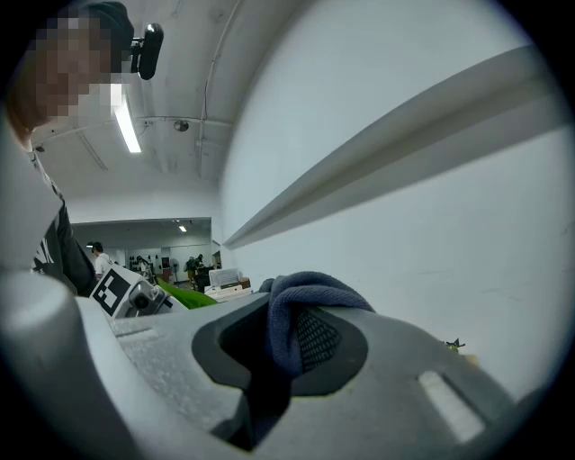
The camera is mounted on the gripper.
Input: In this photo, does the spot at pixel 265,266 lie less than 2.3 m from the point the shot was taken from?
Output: yes
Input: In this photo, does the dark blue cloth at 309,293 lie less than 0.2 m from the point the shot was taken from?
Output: yes
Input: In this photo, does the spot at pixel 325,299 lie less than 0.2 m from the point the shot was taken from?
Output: yes
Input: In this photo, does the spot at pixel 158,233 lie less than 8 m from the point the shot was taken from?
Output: yes
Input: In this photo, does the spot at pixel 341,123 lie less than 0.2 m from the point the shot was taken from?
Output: no
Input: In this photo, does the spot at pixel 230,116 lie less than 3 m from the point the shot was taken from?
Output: yes
